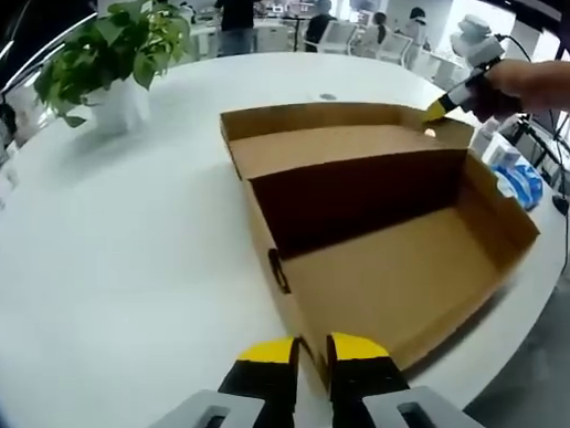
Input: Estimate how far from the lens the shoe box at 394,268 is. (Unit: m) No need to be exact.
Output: 0.21 m
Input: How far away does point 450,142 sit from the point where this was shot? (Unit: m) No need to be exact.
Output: 0.26 m
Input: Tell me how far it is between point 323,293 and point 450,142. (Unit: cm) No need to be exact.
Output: 28 cm
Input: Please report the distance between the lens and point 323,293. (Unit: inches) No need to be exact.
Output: 8 in
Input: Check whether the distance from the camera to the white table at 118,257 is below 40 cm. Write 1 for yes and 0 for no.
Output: 1
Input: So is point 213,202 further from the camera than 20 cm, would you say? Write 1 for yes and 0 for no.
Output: 1
